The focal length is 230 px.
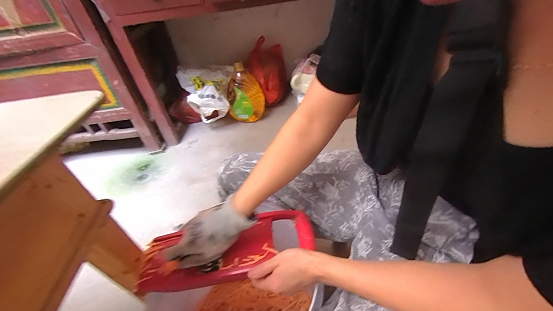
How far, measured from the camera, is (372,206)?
402 millimetres

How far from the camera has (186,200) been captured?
3.329 ft

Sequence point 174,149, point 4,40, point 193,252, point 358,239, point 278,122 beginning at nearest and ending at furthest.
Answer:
point 193,252 → point 358,239 → point 4,40 → point 174,149 → point 278,122

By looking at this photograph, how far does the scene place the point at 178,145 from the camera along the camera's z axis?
1309 millimetres

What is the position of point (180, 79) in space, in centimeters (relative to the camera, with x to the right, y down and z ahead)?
(-53.6, -42.7, 131.3)

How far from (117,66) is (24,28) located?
0.290 metres

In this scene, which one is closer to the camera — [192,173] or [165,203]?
[165,203]

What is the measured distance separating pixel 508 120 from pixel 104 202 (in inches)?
18.63

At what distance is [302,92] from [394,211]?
1.011 meters

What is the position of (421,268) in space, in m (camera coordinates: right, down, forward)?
(0.168, 0.131, 0.271)

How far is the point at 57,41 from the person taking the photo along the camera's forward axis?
0.912m

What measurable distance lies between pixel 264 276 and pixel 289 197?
163 mm

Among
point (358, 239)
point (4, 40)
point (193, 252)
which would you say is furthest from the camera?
point (4, 40)

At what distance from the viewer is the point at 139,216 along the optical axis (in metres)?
0.965

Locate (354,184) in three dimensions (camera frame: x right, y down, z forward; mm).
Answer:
(148, 56, 448)

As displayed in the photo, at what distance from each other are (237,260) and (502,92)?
0.387m

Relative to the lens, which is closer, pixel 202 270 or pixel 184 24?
pixel 202 270

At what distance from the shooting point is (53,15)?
881 millimetres

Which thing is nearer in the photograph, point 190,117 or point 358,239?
point 358,239

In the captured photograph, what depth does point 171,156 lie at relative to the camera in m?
1.261

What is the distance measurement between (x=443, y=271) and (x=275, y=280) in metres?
0.215

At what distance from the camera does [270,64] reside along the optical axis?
4.651 feet

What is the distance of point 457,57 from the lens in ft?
0.583
